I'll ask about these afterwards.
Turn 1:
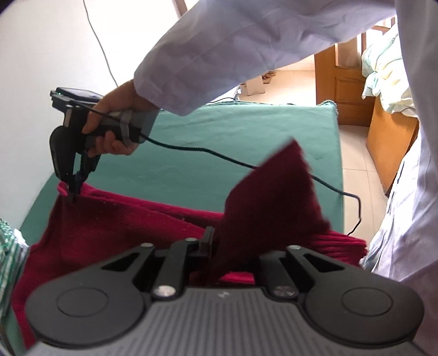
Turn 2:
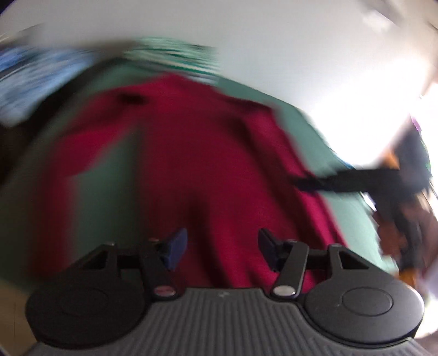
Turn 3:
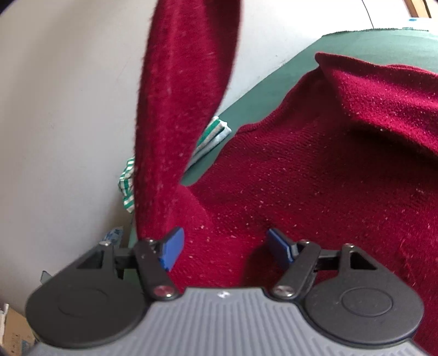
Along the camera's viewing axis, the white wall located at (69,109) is 15.6 inches out.
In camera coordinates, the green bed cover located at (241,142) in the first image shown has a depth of 10.9 inches.
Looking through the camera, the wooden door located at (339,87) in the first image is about 55.2 inches away.
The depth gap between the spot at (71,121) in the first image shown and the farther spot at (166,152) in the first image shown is 4.9 inches.
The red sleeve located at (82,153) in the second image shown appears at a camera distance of 9.2 inches.
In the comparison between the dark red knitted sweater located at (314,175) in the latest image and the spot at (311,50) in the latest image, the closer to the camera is the dark red knitted sweater located at (314,175) in the latest image.
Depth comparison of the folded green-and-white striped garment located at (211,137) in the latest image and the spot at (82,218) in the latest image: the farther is the spot at (82,218) in the latest image.
